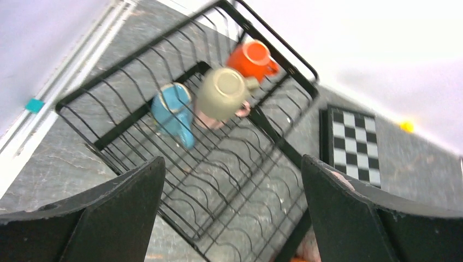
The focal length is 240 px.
Prompt: If objects were handed over in order from the top of the image to the bottom, which of the shiny orange mug at <249, 60> or the blue mug at <169, 103> would be handed over last?
Response: The blue mug.

Prompt: From the camera's view, would pushing the blue mug at <169, 103> on its left side make it slide toward the shiny orange mug at <249, 60>?
Response: Yes.

Prompt: Suppose the robot picks up the shiny orange mug at <249, 60>, then the blue mug at <169, 103>. Which way does its hand move between the picks, left or right?
Response: Left.

